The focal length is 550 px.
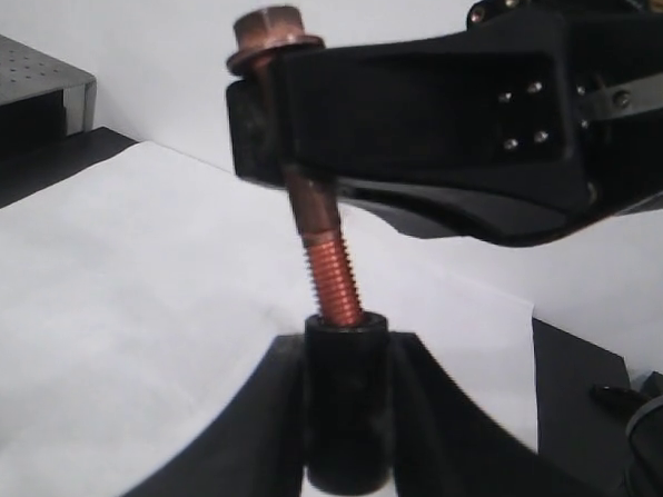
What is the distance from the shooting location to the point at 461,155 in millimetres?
126

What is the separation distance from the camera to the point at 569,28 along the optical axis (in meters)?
0.127

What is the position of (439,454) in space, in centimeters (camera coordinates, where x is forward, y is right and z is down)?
(7.3, 1.4, 2.7)

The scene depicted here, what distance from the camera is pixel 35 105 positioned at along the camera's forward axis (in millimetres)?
653

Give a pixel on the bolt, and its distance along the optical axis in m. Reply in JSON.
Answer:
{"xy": [322, 256], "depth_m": 0.113}

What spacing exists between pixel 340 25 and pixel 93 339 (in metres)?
0.391

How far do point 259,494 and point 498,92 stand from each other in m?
0.104

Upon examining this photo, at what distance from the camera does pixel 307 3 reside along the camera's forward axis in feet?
1.889

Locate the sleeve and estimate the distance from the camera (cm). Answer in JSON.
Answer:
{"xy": [346, 416], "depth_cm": 10.5}

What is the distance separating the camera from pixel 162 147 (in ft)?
2.430

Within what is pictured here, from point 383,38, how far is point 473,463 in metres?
0.555

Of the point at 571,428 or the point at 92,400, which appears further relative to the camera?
the point at 571,428

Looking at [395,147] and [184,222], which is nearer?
[395,147]

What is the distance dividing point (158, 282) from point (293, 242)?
0.552 ft

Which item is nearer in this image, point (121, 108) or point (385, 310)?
point (385, 310)

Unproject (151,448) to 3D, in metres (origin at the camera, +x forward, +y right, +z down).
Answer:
(0.411, -0.130, 0.144)

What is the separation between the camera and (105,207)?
0.609 metres

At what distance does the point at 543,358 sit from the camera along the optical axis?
1.973ft

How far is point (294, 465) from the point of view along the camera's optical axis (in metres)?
0.098
